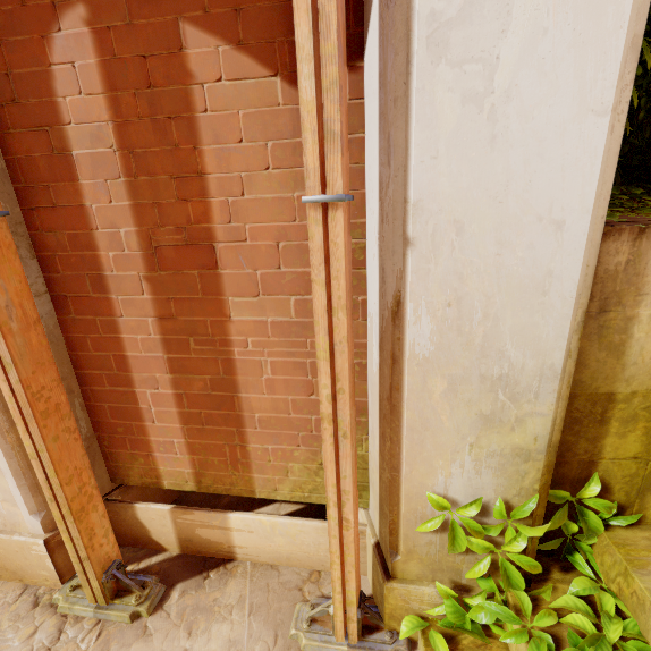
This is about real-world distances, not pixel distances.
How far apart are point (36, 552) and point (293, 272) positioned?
232 cm

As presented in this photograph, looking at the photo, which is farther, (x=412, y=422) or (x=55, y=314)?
(x=55, y=314)

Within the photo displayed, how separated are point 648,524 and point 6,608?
3.64 m

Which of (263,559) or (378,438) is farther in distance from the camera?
(263,559)

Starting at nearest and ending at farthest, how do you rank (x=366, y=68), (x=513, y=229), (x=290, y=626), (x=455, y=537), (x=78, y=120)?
(x=513, y=229), (x=366, y=68), (x=455, y=537), (x=78, y=120), (x=290, y=626)

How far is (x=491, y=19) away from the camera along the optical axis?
3.42 ft

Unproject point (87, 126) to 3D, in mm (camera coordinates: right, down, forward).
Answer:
(-1096, -917, 1754)

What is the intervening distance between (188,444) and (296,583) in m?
1.10

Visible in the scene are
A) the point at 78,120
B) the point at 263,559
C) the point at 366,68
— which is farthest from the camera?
the point at 263,559

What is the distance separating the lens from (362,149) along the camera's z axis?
1.56 m

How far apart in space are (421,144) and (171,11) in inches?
47.7

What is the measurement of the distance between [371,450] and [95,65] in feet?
7.36

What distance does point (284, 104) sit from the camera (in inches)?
61.7

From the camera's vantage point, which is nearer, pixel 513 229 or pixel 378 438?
pixel 513 229

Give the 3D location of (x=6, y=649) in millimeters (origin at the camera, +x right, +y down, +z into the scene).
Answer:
(-1747, 1778, 1991)

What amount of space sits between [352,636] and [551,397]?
160 centimetres

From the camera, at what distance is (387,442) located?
1.65 m

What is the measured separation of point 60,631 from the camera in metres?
2.06

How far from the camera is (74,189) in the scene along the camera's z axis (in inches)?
73.6

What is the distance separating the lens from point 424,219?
1241 mm

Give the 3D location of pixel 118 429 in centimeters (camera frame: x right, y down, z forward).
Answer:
(-132, 67, 235)

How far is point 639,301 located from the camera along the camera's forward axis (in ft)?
4.54

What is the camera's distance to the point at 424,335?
137 centimetres
